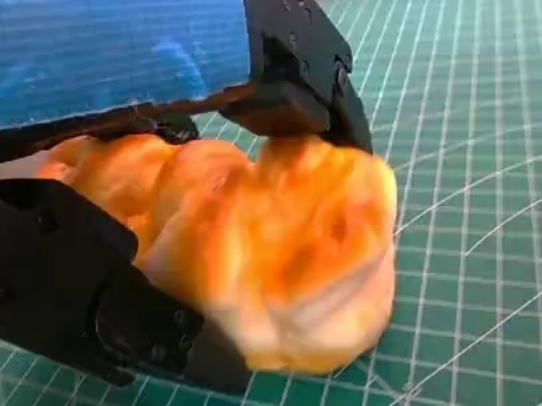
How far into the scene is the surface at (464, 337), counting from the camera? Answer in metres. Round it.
Estimated at 0.14 metres.
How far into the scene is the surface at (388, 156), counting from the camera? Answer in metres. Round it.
Estimated at 0.20 metres.
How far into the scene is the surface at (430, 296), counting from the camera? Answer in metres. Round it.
Estimated at 0.15 metres.
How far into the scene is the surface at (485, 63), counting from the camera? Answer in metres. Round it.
Estimated at 0.25 metres.
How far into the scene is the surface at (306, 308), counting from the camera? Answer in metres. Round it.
Estimated at 0.12 metres.
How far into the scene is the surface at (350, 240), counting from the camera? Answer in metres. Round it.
Estimated at 0.12 metres.
